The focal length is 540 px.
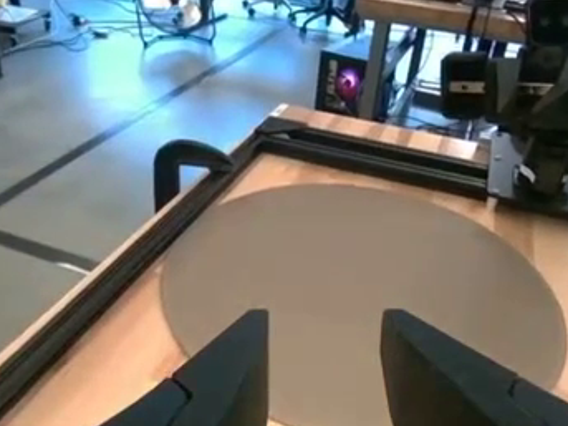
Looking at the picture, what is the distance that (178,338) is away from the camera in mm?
433

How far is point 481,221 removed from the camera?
63.1 centimetres

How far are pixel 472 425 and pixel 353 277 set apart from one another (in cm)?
45.9

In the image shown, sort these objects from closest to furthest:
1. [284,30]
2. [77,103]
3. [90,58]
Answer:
[77,103], [90,58], [284,30]

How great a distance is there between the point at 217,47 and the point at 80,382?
4.165 meters

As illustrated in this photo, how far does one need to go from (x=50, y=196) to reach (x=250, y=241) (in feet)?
6.354

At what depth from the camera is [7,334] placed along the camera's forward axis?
1567mm

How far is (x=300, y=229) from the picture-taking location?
0.587 m

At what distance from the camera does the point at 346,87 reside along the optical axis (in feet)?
8.453

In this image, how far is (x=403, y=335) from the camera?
0.299ft

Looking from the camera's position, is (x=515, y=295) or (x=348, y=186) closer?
(x=515, y=295)

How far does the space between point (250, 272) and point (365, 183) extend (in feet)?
0.796

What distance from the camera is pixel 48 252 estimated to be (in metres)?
1.917

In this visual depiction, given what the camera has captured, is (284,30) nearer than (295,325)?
No

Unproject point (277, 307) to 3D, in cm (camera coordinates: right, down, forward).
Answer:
(-0.6, 8.5, 47.7)

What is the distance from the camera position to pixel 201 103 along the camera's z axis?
10.687 feet

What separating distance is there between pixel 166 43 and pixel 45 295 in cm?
301.0

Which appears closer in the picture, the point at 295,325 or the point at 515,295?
the point at 295,325

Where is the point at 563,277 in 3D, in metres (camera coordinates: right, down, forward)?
(0.287, 0.067, 0.548)

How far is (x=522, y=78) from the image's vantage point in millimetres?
480

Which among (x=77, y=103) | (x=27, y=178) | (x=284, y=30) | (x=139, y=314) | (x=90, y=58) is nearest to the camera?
(x=139, y=314)

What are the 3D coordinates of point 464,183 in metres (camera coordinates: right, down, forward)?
(0.227, -0.037, 0.682)

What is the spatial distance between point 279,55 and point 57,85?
167.3cm
